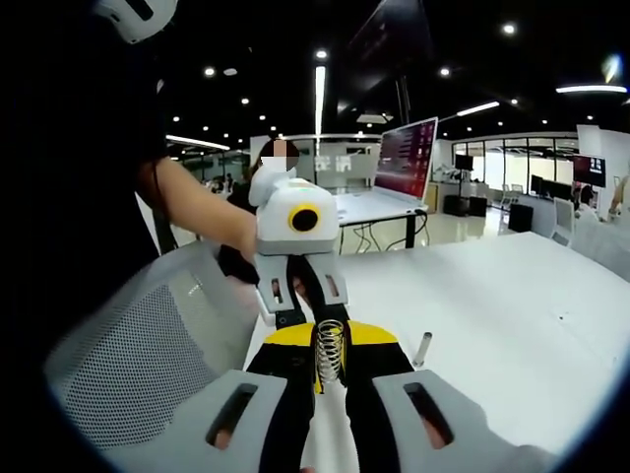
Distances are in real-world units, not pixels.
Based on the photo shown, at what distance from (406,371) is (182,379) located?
240mm

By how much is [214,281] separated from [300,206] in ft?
0.75

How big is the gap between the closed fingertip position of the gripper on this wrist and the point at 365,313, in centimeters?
25.4

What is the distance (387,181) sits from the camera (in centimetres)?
68.9

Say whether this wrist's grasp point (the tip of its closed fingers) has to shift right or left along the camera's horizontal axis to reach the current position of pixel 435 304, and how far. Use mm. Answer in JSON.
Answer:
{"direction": "right", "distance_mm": 217}

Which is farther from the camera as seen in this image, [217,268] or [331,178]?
[331,178]

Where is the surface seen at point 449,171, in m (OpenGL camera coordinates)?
(3.195, 1.511, -4.460)

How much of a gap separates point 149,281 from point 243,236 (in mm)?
141

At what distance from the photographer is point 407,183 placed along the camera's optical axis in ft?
1.83

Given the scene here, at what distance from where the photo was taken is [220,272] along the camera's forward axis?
1.045 feet

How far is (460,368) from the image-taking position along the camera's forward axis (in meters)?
0.20

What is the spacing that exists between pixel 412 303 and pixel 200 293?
1.231 ft

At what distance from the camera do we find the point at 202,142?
15.246 ft

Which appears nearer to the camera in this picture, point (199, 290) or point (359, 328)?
point (359, 328)

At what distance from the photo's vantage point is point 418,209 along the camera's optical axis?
0.48 m

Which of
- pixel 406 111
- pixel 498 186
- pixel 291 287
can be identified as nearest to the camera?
pixel 291 287

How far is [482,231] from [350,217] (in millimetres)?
3942

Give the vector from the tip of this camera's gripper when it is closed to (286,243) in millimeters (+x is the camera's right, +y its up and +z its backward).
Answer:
(-35, 51, -52)

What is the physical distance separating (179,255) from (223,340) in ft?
0.45

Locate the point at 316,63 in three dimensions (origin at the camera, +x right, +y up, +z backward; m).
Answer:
(-0.096, 2.353, -2.233)

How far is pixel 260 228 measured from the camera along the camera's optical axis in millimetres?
170

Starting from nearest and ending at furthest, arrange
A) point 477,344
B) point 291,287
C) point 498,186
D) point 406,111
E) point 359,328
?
point 359,328 < point 291,287 < point 477,344 < point 406,111 < point 498,186

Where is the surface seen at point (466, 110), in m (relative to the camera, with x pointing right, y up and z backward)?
(3.171, 2.680, -3.250)

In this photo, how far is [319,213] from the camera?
0.17 m

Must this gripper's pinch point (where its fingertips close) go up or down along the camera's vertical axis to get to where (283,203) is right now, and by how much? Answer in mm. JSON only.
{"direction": "up", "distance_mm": 84}

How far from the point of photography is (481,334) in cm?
24.1

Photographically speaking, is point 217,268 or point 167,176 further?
point 217,268
